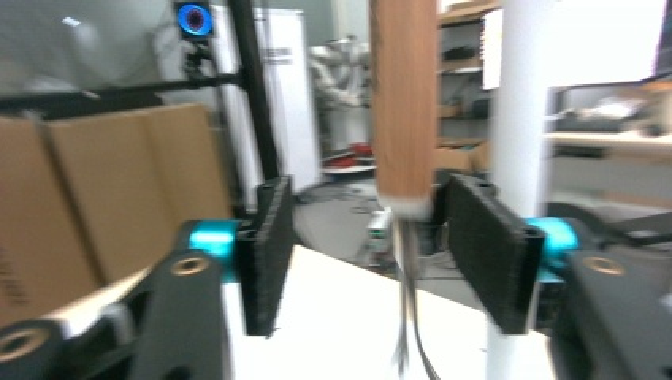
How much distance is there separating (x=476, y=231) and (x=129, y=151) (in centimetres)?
200.5

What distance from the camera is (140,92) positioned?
119.8cm

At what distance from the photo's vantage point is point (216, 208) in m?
2.142

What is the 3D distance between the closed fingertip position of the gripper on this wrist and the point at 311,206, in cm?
254.9

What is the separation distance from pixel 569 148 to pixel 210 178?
2.004 metres

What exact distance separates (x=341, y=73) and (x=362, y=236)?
158.3cm

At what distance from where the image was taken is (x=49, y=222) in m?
1.616

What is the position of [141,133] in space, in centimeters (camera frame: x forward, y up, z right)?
(178.7, 28.9, -101.5)

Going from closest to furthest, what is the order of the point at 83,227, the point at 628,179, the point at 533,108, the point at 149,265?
the point at 533,108 → the point at 628,179 → the point at 83,227 → the point at 149,265

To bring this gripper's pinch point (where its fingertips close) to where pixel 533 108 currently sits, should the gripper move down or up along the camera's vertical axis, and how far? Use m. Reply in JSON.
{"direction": "up", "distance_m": 0.036}

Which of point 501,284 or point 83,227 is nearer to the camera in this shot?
point 501,284

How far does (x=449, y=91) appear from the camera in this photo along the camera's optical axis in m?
3.222

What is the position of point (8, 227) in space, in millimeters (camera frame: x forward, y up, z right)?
(1519, -170, -1455)

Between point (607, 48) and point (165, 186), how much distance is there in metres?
2.147

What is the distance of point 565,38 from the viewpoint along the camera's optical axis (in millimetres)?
1388

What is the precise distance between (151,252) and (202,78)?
1072mm

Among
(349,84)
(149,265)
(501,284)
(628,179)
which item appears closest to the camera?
(501,284)

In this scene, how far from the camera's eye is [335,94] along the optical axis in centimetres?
293.4

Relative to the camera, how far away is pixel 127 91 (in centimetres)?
116.6

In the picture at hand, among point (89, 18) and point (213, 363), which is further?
point (89, 18)

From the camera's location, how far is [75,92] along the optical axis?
107.4 centimetres

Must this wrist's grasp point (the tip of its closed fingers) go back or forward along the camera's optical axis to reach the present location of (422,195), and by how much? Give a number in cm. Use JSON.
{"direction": "back", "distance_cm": 1.9}

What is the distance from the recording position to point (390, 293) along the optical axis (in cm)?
53.7

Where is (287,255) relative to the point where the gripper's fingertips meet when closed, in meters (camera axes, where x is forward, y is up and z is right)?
(-0.020, -0.011, -0.022)

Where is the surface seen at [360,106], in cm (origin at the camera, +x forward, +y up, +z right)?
(302.8, 72.2, 21.0)

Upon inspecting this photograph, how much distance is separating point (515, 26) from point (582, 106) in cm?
185.8

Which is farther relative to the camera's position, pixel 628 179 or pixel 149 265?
pixel 149 265
